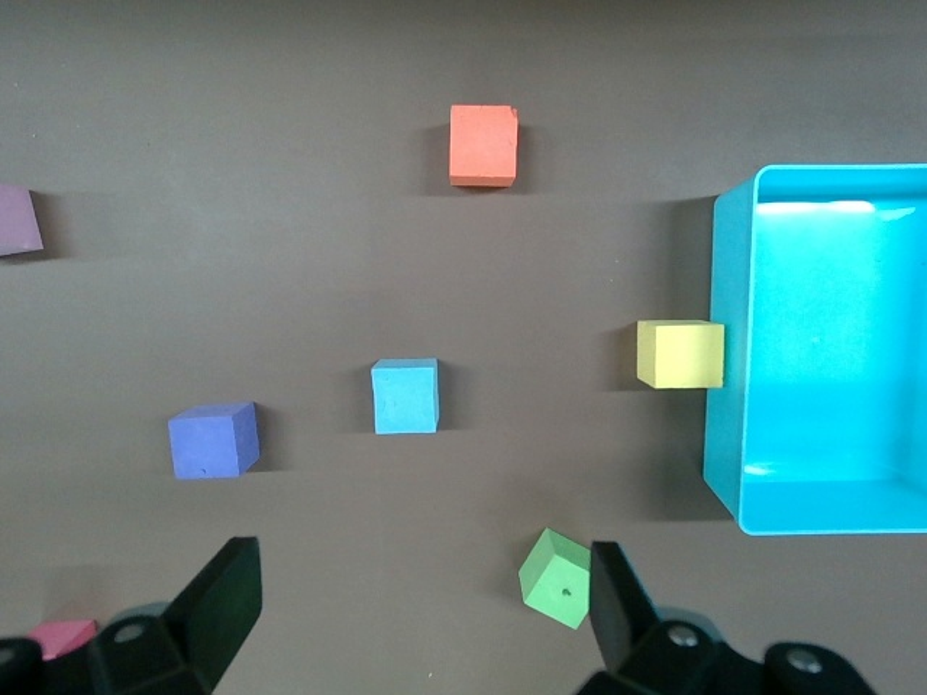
Operator: Would a right-to-left scan of this photo reach the blue block at (x=407, y=409) before the resting block at (x=213, y=437)?
Robot: Yes
Operator: If this photo were flipped left to right, would the blue block at (x=407, y=409) appear to the left or right of the resting block at (x=213, y=437)?
Robot: Left
